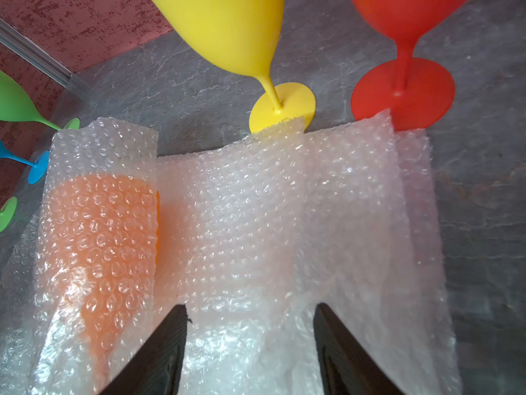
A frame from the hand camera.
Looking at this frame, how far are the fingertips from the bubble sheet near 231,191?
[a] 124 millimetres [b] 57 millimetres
[a] 124 millimetres
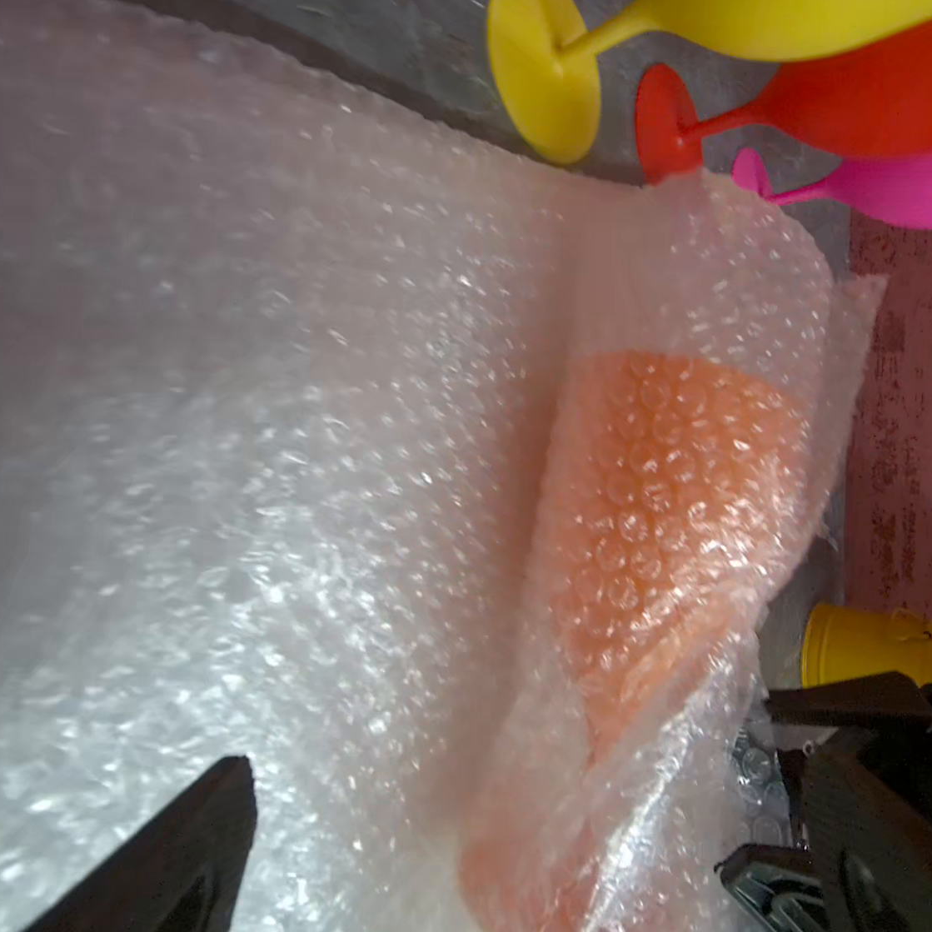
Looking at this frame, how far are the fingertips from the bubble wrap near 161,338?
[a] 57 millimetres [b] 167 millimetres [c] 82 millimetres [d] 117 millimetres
[d] 117 millimetres
